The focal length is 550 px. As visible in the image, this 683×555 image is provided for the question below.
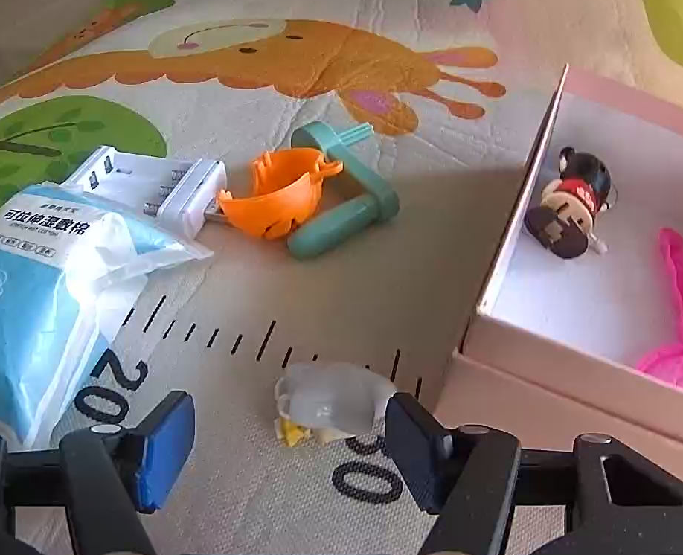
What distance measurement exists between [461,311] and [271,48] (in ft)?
0.982

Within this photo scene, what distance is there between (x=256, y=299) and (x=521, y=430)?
0.398 ft

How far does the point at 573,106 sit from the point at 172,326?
22.9 cm

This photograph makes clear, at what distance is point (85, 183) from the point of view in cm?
25.6

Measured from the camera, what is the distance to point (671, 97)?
354mm

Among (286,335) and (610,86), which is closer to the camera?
(286,335)

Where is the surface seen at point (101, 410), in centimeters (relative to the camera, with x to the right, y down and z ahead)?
(-8.7, 4.9, 18.6)

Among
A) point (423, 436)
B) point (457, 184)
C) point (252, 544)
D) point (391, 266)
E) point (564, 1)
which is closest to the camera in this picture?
point (423, 436)

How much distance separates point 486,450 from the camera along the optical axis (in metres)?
0.088

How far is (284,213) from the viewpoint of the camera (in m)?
0.233

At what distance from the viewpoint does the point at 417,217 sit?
0.891 ft

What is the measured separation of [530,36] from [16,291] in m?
0.424

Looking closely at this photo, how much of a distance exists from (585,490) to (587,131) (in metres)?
0.248

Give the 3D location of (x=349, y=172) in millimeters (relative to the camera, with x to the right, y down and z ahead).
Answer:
(4, -50, 260)

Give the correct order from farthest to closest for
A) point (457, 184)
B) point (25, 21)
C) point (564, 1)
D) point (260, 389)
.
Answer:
point (25, 21), point (564, 1), point (457, 184), point (260, 389)

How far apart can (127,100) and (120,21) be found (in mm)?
380

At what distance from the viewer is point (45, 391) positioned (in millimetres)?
159

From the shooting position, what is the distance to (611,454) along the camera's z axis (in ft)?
0.270

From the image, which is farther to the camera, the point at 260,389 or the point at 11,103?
the point at 11,103

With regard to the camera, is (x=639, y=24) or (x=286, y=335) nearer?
(x=286, y=335)

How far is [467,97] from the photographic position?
0.370 meters

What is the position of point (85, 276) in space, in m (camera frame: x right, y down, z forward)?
(-0.090, 0.000, 0.181)

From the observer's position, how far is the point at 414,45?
44.9 cm
